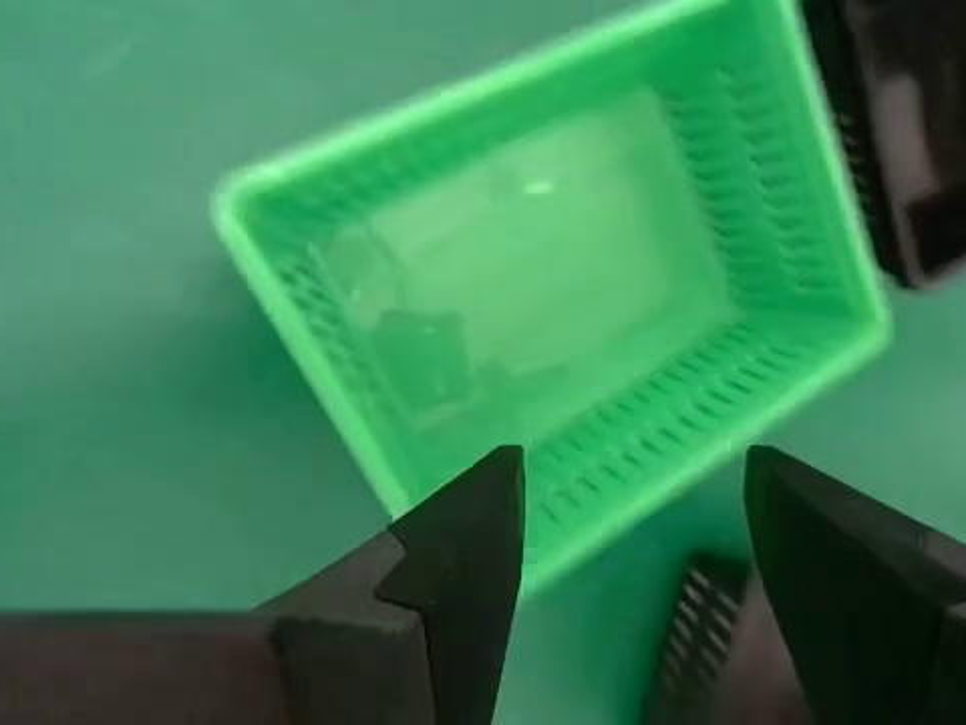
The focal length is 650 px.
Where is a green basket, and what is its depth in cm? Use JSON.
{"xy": [554, 260], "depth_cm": 21.8}
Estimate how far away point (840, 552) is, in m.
0.075
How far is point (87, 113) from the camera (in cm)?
16.8
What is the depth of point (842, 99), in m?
0.216
